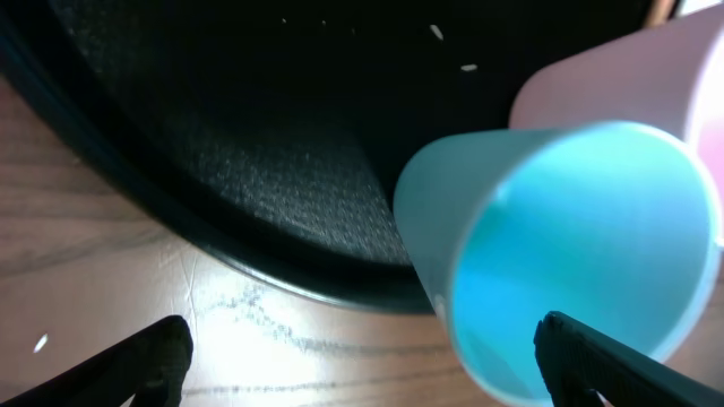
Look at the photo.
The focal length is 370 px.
left or right from the fingertips to the round black tray @ (252, 109): left
wrist-cam vertical offset from the gripper axis to the round black tray @ (252, 109) (centimetres; positive means down): -4.4
gripper advance to level with the round black tray @ (252, 109) (centimetres): 6.6
